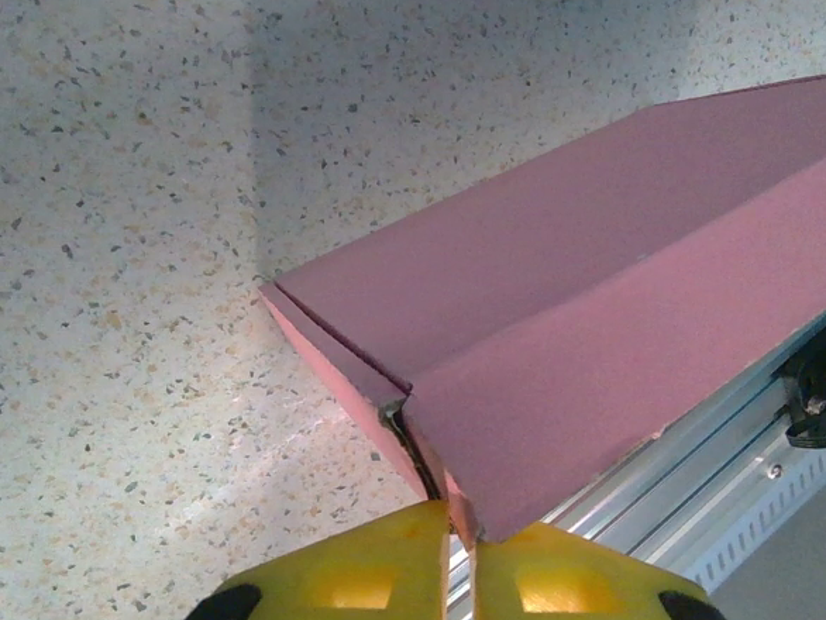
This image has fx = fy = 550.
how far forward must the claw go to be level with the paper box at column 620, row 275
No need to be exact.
2 cm
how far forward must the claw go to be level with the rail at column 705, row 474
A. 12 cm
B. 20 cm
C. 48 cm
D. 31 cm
B
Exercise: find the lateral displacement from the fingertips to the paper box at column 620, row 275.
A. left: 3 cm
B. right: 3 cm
B
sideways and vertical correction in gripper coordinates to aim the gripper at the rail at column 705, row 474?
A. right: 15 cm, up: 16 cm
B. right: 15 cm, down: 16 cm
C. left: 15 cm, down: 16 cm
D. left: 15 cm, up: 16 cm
B
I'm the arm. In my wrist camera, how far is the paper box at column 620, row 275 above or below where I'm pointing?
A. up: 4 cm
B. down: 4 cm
A
